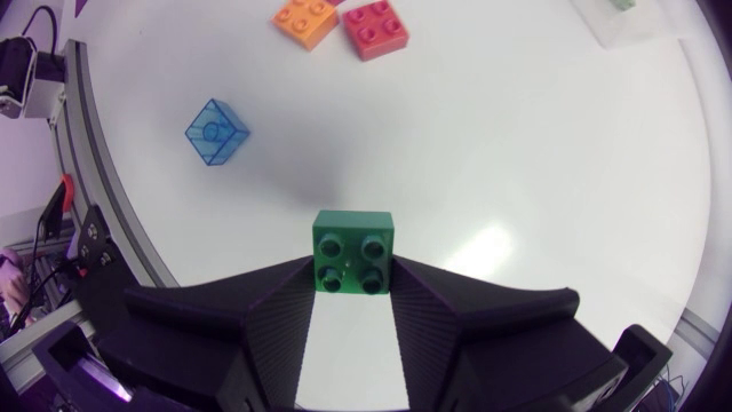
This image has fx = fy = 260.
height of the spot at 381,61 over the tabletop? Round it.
Its height is 0 centimeters.
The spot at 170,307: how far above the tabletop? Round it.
Its height is 13 centimeters.
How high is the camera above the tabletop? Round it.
The camera is at 16 centimeters.
